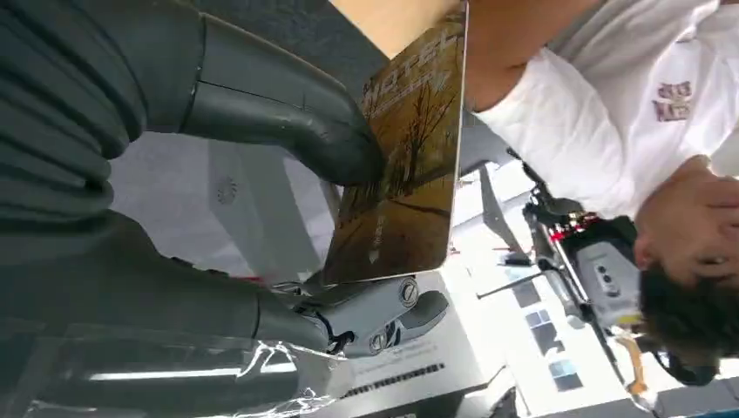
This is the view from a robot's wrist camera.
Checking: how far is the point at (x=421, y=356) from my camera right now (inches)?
about 217.8 inches
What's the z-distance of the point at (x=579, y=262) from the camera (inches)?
about 66.0 inches
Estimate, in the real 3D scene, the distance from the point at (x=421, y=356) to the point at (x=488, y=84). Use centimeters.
about 558.0 centimeters
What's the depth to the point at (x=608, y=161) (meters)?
about 0.536 meters
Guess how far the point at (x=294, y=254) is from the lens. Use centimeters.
about 117.5 centimeters
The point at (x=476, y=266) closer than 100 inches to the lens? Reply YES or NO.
NO
